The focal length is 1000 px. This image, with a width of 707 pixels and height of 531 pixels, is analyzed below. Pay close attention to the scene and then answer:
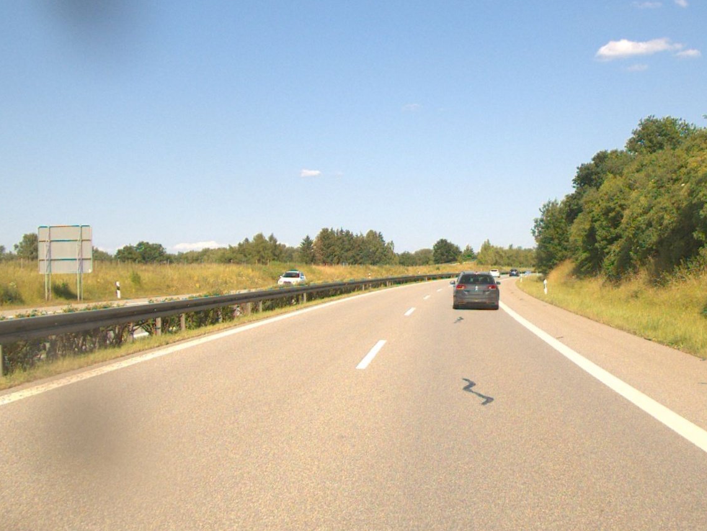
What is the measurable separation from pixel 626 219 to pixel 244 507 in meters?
46.0

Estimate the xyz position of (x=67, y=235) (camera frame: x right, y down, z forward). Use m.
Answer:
(-15.79, -1.60, 57.57)

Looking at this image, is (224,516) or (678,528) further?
(224,516)

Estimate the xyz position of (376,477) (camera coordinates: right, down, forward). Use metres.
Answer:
(0.18, 1.50, 7.48)

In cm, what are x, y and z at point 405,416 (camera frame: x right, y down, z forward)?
(54, 150, 1044)

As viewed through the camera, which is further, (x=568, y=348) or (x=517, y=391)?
(x=568, y=348)

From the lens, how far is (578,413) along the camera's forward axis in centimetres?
1057

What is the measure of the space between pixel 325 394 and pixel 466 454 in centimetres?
405

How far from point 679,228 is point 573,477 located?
3615cm

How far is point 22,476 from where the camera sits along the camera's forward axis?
7.58 metres

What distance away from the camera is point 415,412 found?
35.4ft

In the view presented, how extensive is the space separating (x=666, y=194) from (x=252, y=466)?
36.9 metres

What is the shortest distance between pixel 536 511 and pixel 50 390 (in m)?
8.07

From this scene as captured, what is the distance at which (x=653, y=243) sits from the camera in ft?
158

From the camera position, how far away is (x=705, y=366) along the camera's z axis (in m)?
16.0

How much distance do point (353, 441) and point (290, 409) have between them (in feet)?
7.02

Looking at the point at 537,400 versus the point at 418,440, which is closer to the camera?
the point at 418,440

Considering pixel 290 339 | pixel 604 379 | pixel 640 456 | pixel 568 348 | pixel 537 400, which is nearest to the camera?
pixel 640 456

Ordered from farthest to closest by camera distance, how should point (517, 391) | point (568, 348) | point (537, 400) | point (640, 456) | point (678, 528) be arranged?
point (568, 348), point (517, 391), point (537, 400), point (640, 456), point (678, 528)

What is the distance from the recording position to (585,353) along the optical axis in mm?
18512

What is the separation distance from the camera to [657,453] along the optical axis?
8453mm

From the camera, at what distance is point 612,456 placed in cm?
824

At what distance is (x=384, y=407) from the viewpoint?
11.1 meters
